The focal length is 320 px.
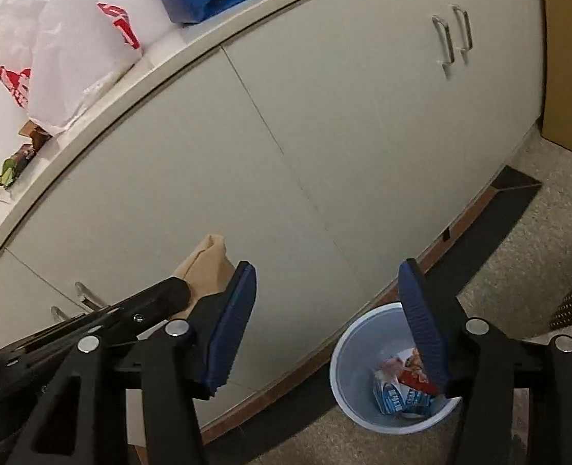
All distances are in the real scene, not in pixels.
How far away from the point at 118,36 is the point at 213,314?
1.661ft

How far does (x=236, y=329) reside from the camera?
0.096 meters

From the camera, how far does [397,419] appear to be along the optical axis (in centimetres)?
58.7

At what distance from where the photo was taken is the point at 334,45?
356 mm

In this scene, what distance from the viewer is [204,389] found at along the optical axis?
69 millimetres

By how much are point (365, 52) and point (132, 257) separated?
429 millimetres

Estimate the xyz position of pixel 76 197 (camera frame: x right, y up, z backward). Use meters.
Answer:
(-0.248, 0.030, -0.311)

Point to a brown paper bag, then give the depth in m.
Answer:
(208, 268), 0.182 m

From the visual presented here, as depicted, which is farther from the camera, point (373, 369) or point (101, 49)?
point (373, 369)

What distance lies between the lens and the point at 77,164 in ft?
0.962

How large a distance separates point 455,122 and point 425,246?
33.9cm

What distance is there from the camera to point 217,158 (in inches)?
14.76

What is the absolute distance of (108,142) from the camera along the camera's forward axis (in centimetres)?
29.9

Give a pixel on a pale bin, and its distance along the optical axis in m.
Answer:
[351, 388], 0.568 m

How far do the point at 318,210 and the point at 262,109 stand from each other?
0.198m

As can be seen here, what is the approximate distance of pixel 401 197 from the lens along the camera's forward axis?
1.970ft

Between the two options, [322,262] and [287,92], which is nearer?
[287,92]

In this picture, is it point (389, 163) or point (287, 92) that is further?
point (389, 163)

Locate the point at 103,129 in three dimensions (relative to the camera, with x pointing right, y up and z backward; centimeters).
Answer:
(-20.0, 10.0, -28.6)
